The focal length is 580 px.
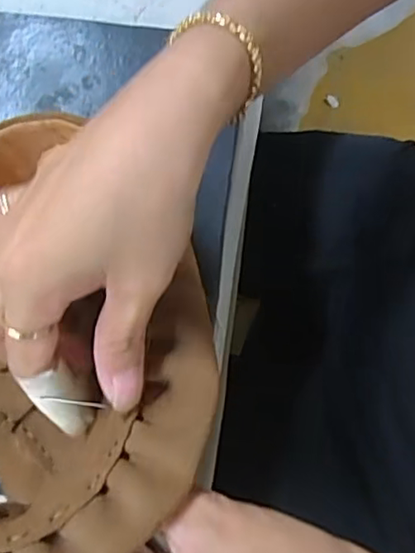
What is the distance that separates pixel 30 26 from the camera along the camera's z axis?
38.7cm

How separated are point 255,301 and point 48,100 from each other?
25.2cm

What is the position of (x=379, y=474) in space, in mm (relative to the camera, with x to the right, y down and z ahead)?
(134, 149, 487)

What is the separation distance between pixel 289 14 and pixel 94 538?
21.4 centimetres

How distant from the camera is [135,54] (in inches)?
15.26

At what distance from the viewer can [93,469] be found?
0.234m

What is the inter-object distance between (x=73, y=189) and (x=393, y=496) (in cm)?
39.0

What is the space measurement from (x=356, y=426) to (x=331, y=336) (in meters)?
0.073

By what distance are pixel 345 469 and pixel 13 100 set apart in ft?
1.256

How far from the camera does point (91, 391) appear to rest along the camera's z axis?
9.58 inches

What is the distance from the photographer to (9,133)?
0.307 meters

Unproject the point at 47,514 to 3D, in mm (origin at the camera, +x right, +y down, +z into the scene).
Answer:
(-57, 82, 223)

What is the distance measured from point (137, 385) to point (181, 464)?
3.4 cm

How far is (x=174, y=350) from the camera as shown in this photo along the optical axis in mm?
254

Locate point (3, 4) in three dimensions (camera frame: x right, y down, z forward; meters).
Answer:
(-0.156, -0.209, 0.415)

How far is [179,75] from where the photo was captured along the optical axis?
0.194m

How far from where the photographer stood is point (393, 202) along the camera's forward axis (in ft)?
1.514

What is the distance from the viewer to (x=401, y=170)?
0.506 m
